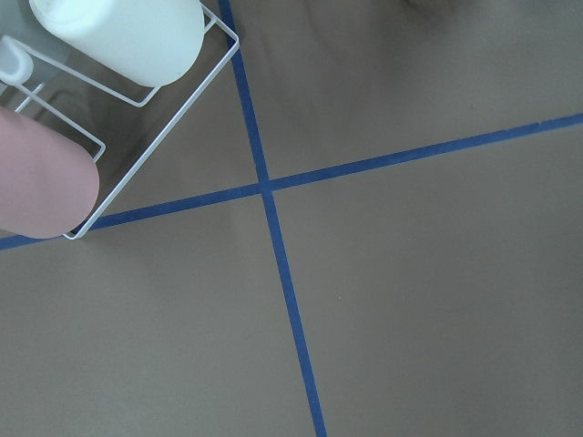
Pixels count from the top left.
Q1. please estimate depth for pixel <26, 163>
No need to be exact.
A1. 227 millimeters

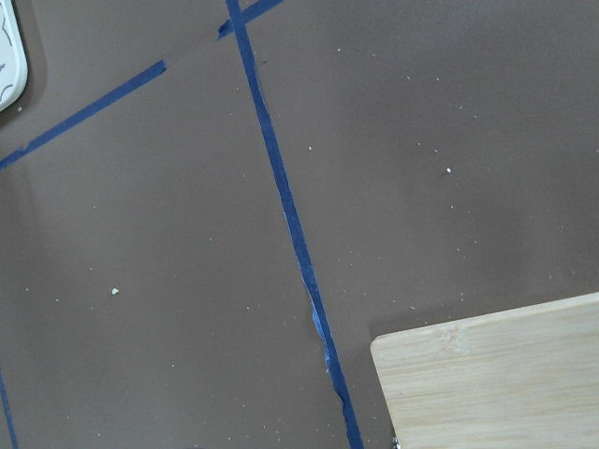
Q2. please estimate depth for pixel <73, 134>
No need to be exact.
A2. 395 millimeters

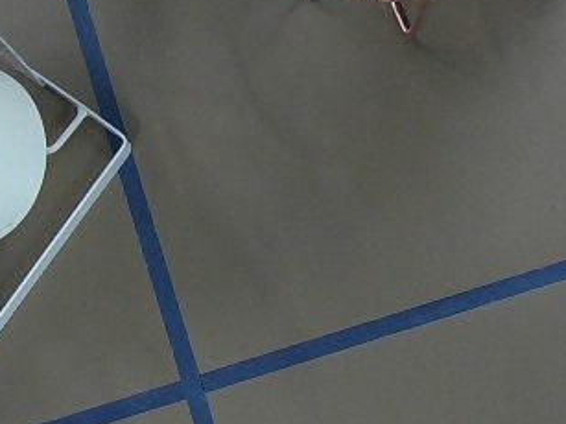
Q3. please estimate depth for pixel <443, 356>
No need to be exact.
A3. 431 millimeters

